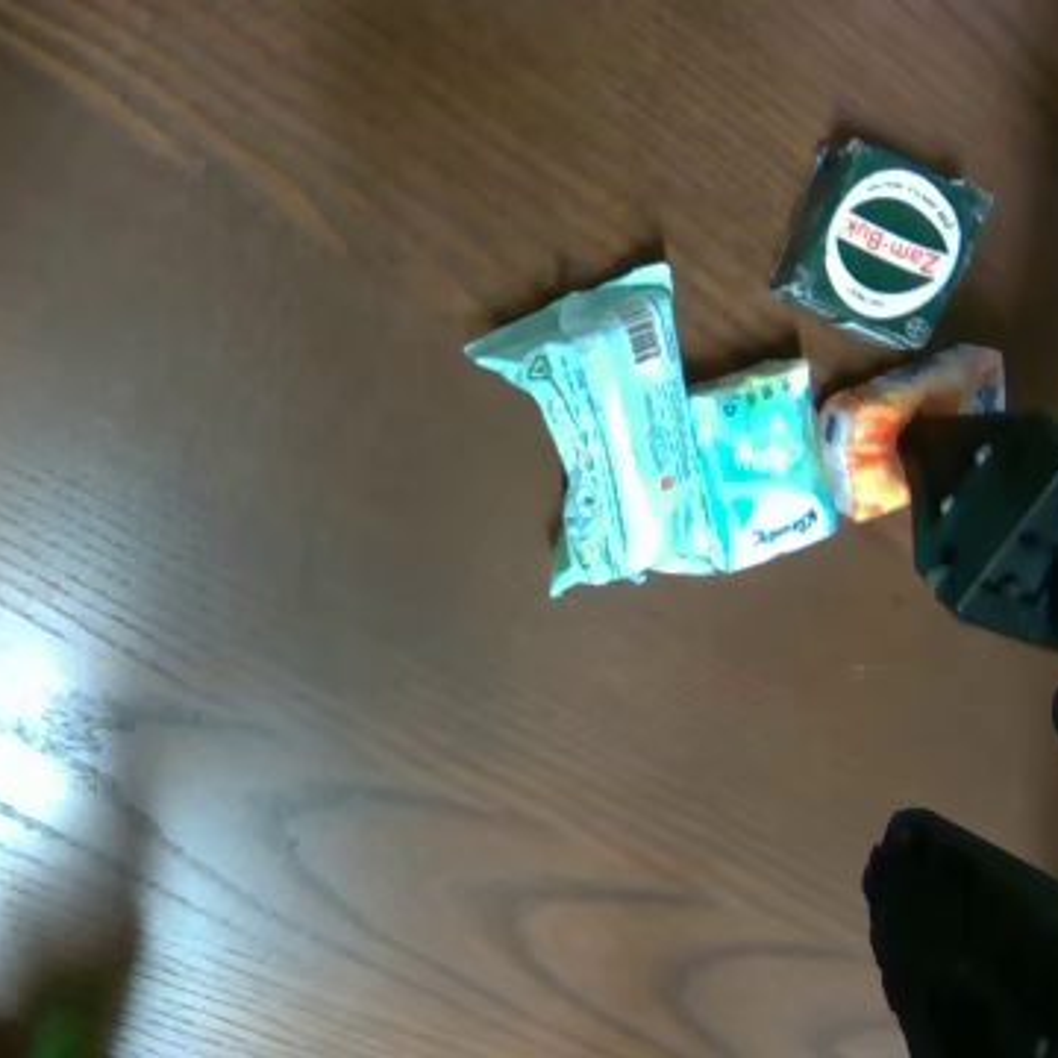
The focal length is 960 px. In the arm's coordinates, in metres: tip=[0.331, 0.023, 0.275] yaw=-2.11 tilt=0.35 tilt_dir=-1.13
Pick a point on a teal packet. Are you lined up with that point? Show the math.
Teal packet: at (586, 354)
Where the gripper would land: (253, 496)
Offset right in the picture: about 0.117 m
Offset up in the picture: about 0.055 m
Picture right, in the arm's axes = (cos(yaw), sin(yaw)) = (cos(-2.11), sin(-2.11)) = (-0.513, -0.858)
Picture up, in the arm's axes = (-sin(yaw), cos(yaw)) = (0.858, -0.513)
Move = offset right * picture right + offset up * picture up = 0.117 * (-0.513, -0.858) + 0.055 * (0.858, -0.513) = (-0.013, -0.129) m
Goal = tip + move = (0.331, 0.023) + (-0.013, -0.129) = (0.318, -0.106) m
Length of the move = sqrt((-0.013)^2 + (-0.129)^2) = 0.130 m
Lined up (within 0.02 m)? 0.130 >= 0.02, so no
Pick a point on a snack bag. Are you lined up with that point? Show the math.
Snack bag: at (953, 383)
Where the gripper would land: (253, 496)
Offset right in the picture: about 0.278 m
Offset up in the picture: about 0.046 m
Picture right, in the arm's axes = (cos(yaw), sin(yaw)) = (cos(-2.11), sin(-2.11)) = (-0.513, -0.858)
Picture up, in the arm's axes = (-sin(yaw), cos(yaw)) = (0.858, -0.513)
Move = offset right * picture right + offset up * picture up = 0.278 * (-0.513, -0.858) + 0.046 * (0.858, -0.513) = (-0.103, -0.262) m
Goal = tip + move = (0.331, 0.023) + (-0.103, -0.262) = (0.228, -0.239) m
Length of the move = sqrt((-0.103)^2 + (-0.262)^2) = 0.282 m
Lined up (within 0.02 m)? 0.282 >= 0.02, so no
